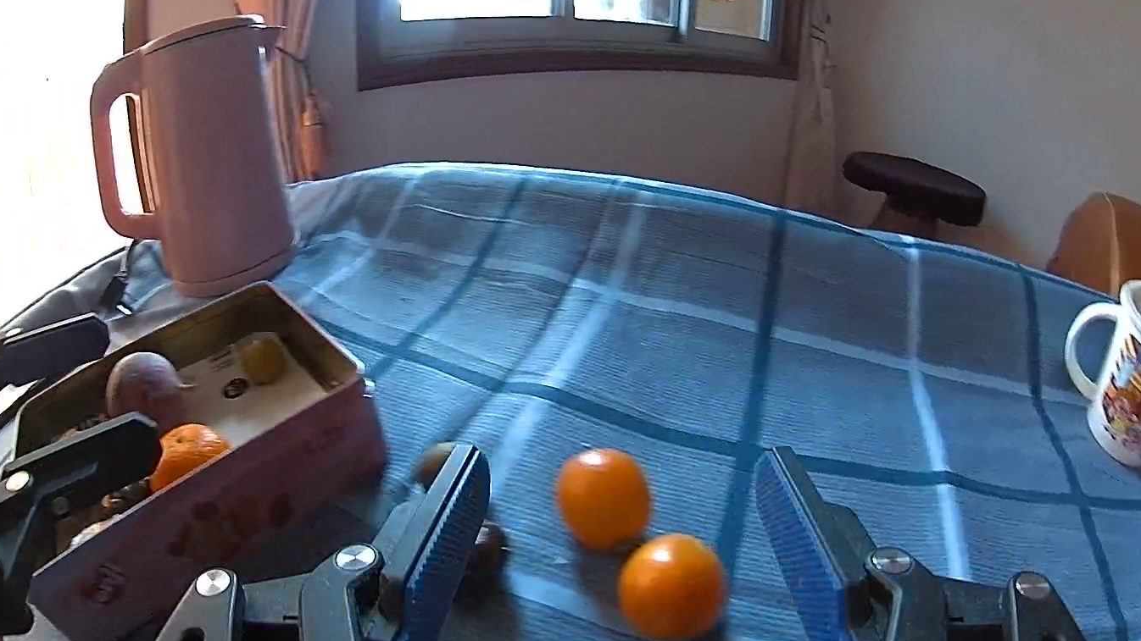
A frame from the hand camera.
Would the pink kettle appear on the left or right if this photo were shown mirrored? right
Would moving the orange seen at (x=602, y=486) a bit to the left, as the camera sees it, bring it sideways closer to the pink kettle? yes
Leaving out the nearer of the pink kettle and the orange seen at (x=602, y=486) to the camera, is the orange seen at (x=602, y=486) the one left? no
